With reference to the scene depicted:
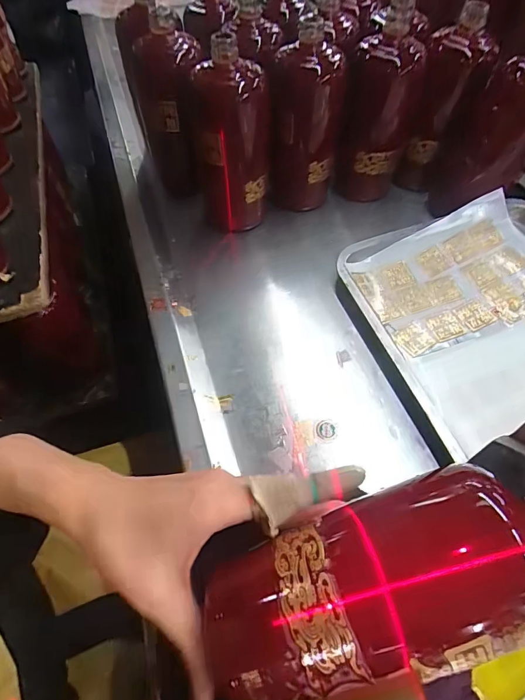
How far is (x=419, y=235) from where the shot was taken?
0.470m

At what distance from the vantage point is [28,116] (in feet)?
2.172

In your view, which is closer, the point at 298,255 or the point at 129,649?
the point at 129,649

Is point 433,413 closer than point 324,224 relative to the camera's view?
Yes

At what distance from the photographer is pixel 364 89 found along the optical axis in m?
0.472

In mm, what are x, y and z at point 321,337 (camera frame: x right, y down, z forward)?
(59, -12, 412)

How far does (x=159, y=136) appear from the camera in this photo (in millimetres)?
505

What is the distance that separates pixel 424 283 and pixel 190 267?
0.876 ft

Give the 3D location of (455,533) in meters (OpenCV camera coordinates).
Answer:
(0.095, 0.090, 0.201)

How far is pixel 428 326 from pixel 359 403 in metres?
0.121

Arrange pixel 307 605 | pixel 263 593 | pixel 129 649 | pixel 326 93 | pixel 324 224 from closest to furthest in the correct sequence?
pixel 307 605 < pixel 263 593 < pixel 129 649 < pixel 326 93 < pixel 324 224

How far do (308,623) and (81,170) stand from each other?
94.2 cm

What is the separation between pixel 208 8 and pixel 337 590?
707mm

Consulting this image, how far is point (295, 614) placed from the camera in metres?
0.186

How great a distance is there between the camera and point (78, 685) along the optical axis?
0.285 m

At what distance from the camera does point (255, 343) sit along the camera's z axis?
0.412 metres

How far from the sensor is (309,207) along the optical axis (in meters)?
0.535

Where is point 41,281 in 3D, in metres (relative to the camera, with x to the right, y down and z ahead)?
(-0.226, -0.070, 0.418)

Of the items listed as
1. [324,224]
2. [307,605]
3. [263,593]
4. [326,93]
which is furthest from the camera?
[324,224]

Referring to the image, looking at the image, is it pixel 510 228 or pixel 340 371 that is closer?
pixel 340 371

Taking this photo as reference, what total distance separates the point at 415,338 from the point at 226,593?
29.3 centimetres

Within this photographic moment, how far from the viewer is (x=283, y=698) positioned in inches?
7.19

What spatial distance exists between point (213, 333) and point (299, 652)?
0.294 metres
